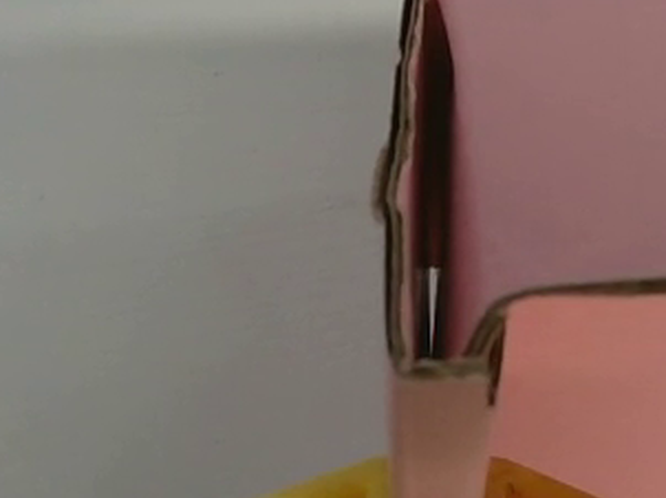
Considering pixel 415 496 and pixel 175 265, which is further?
pixel 175 265

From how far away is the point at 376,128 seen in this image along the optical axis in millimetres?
267

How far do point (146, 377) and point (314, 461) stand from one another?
4.6 centimetres

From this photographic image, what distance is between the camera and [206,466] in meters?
0.21

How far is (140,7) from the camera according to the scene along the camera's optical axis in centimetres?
27.8

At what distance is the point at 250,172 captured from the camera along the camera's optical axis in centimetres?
25.4

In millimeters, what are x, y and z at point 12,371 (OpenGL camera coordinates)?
(-76, -29, -220)

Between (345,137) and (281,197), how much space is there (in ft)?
0.10

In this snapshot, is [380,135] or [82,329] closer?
[82,329]

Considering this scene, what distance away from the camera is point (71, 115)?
0.26 metres

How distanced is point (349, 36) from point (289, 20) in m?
0.02

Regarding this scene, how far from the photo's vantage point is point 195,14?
280mm

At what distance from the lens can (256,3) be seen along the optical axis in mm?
285

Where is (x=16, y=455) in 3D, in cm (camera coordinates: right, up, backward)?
(-7.1, -4.7, -21.1)

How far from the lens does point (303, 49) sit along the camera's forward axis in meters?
0.28

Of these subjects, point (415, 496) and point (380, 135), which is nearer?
point (415, 496)

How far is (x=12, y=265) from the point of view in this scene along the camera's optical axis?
0.764 feet

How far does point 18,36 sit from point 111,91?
1.34 inches

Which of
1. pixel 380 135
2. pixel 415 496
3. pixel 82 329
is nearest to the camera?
pixel 415 496

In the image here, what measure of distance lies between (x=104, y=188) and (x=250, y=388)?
7.0 cm

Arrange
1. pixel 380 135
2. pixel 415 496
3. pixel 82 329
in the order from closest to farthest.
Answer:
pixel 415 496 < pixel 82 329 < pixel 380 135

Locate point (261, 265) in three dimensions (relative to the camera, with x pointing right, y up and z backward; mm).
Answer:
(-19, -4, -241)

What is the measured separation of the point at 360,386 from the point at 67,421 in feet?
0.23
